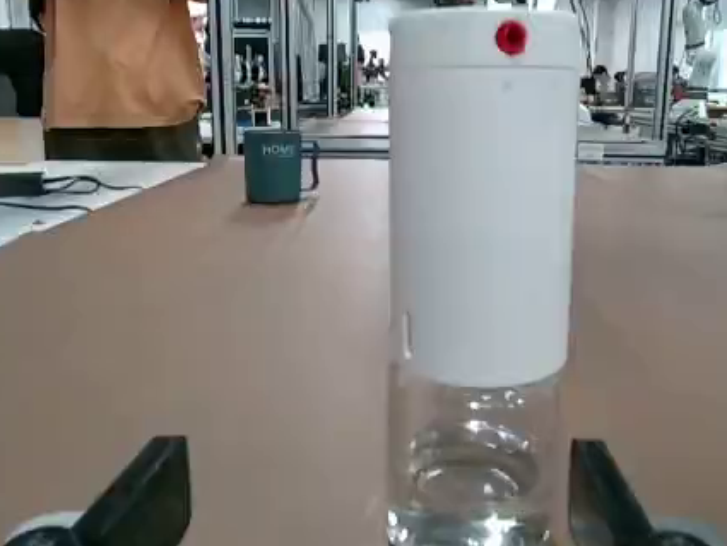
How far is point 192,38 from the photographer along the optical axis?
170.5 centimetres

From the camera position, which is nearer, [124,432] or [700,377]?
[124,432]

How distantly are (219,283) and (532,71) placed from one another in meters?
0.431

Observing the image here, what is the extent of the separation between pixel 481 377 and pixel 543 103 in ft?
0.280

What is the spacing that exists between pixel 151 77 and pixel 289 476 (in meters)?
1.527

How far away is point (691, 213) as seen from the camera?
2.847 ft

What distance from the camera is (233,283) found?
1.876ft

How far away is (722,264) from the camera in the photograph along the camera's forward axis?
0.616 meters

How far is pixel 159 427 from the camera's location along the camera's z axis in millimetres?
338

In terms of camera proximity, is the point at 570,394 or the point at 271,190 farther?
the point at 271,190

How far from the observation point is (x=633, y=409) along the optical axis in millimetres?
343

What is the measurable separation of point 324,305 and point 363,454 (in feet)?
0.707

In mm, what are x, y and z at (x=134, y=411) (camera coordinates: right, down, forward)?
(-116, 70, 352)

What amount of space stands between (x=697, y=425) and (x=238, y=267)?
41.0 centimetres

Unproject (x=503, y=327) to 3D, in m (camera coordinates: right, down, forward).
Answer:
(0.043, 0.017, 0.201)

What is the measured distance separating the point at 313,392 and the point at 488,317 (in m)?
0.188

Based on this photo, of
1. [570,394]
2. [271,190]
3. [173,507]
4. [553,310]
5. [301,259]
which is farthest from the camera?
[271,190]

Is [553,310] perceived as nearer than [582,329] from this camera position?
Yes

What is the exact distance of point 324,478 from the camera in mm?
292

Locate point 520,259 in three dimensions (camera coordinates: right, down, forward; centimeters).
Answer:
(4.7, -0.4, 19.5)

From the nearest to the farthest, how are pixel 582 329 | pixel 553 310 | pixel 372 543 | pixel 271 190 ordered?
pixel 553 310 → pixel 372 543 → pixel 582 329 → pixel 271 190

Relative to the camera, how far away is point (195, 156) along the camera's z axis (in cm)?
173.4

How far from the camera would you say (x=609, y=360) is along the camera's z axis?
407mm
